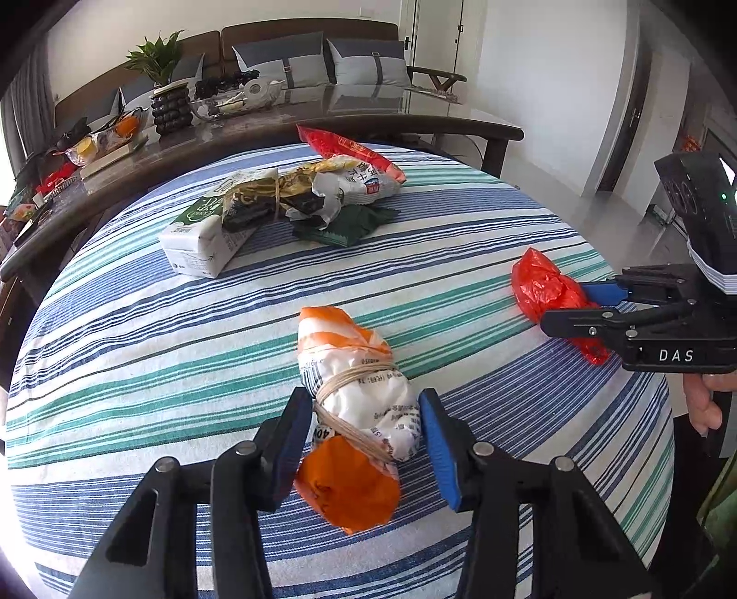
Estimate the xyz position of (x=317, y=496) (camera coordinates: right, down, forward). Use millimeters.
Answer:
(-16, 61, 82)

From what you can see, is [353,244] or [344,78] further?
[344,78]

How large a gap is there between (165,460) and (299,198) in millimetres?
167

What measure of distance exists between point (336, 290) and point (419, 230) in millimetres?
101

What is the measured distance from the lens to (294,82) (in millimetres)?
1244

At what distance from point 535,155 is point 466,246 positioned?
250.4 centimetres

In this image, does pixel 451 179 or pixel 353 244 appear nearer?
pixel 353 244

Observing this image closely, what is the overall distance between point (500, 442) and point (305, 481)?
9.8cm

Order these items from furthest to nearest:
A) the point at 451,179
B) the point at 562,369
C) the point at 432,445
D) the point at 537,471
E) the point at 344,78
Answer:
the point at 344,78
the point at 451,179
the point at 562,369
the point at 432,445
the point at 537,471

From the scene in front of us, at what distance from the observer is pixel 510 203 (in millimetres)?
291

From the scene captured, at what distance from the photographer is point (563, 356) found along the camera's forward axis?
15.7 cm

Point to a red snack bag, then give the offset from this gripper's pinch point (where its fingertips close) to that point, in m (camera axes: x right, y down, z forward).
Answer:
(346, 148), offset (-0.018, -0.209, 0.121)

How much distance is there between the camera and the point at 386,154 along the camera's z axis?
358 millimetres

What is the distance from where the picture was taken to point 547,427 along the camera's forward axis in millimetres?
127

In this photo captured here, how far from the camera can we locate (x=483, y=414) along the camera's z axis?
133 millimetres

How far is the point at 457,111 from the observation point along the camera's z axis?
54.9cm

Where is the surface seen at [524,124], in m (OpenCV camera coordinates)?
(1.398, -1.686, 1.733)

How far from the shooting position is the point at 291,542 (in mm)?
91

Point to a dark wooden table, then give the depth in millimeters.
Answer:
(323, 120), 390 millimeters

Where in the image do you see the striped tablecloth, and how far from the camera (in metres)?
(138, 323), 0.157 metres

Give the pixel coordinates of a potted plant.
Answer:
(168, 88)
